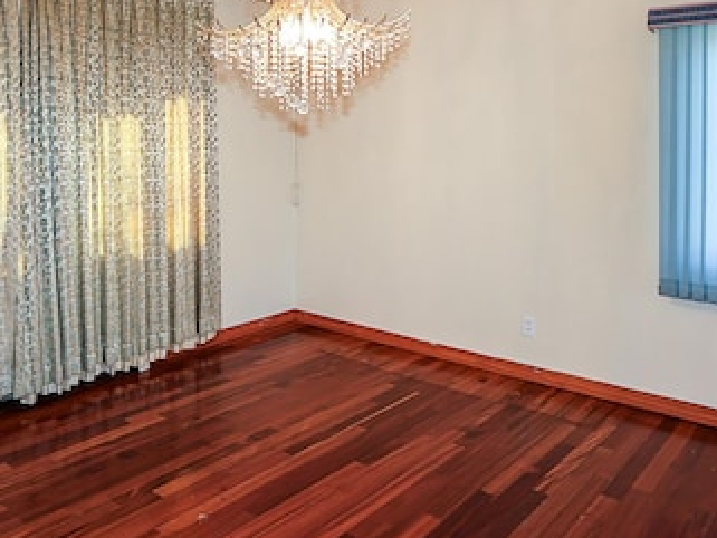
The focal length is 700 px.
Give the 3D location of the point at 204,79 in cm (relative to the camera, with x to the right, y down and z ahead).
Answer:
(-102, -126, 448)

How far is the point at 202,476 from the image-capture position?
10.3 feet

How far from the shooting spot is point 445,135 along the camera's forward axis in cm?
463

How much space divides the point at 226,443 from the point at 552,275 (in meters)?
2.15

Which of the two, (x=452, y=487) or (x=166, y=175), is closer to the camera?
(x=452, y=487)

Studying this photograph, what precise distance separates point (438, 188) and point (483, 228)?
1.33ft

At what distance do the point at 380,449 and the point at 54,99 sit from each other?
2503mm

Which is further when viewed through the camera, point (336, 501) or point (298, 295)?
point (298, 295)

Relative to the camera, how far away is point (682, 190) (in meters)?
3.83

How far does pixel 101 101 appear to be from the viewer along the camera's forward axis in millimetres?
3876

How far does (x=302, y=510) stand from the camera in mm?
2925

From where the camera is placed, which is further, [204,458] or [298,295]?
[298,295]

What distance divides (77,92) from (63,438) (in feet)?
6.08

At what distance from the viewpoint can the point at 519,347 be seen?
4.55 metres

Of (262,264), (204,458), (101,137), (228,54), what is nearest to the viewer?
(228,54)

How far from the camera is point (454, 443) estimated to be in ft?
11.8

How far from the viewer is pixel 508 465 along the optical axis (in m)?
3.40

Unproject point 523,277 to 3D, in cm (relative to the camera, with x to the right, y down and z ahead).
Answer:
(99, 4, 447)

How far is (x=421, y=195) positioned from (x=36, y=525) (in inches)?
121

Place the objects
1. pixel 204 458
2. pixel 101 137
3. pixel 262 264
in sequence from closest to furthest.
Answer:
pixel 204 458
pixel 101 137
pixel 262 264

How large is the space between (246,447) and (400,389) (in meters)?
1.15

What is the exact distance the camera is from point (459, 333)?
15.7ft

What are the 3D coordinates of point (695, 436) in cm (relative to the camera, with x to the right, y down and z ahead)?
(165, 81, 380)
